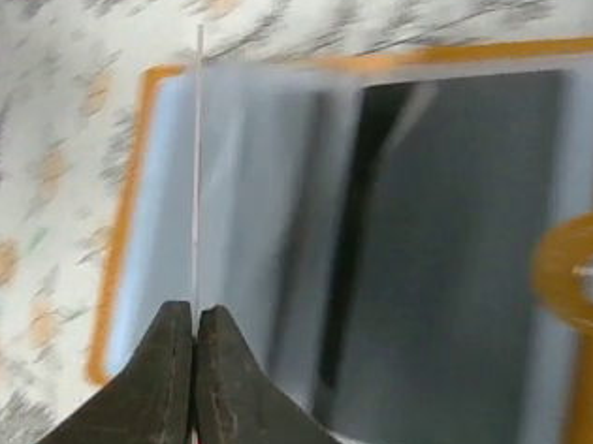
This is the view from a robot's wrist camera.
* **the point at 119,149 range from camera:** 27cm.
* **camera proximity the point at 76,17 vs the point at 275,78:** The point at 275,78.
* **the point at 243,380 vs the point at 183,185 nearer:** The point at 243,380.
